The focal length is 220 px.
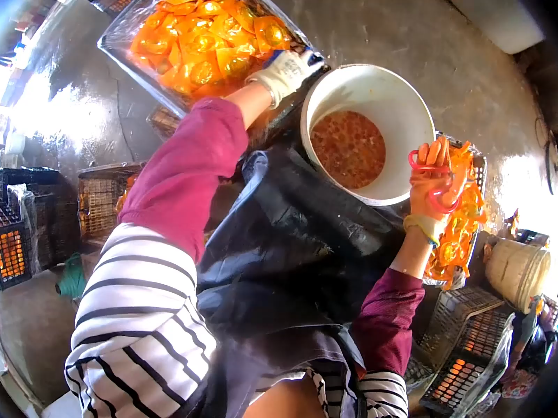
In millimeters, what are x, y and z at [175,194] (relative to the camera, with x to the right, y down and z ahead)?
(-96, -13, 183)

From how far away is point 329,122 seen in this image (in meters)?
0.683

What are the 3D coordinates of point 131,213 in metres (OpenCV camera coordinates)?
(-0.130, 0.005, 0.158)

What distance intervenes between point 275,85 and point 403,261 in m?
0.358

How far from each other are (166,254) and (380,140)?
2.339ft

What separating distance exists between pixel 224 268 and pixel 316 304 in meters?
0.197

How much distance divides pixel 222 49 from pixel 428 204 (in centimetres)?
48.7

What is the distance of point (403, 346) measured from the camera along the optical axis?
0.231 m

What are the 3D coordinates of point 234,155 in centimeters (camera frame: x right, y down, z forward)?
(-5.7, -6.8, 26.7)

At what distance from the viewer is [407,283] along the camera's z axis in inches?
11.03

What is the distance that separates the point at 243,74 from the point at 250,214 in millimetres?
317

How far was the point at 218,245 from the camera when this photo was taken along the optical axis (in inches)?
14.65

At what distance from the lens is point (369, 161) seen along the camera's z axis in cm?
66.3

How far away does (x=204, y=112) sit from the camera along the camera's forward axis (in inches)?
9.31

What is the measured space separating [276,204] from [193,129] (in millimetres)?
176

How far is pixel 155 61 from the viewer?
0.337 m

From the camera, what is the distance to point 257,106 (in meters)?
0.325

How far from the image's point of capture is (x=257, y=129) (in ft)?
1.454
